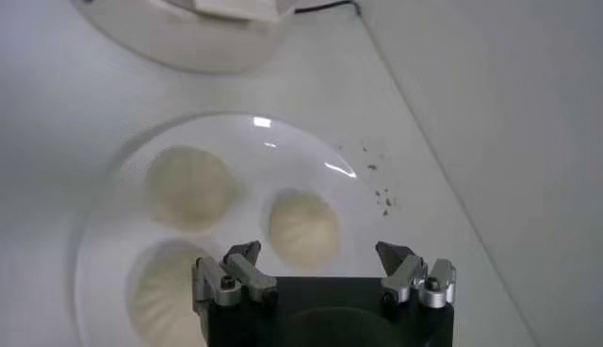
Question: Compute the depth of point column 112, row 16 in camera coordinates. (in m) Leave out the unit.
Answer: 0.343

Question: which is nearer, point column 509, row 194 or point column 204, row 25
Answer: point column 204, row 25

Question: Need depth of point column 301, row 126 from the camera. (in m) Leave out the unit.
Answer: 0.428

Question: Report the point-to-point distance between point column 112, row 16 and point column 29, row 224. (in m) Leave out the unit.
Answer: 0.236

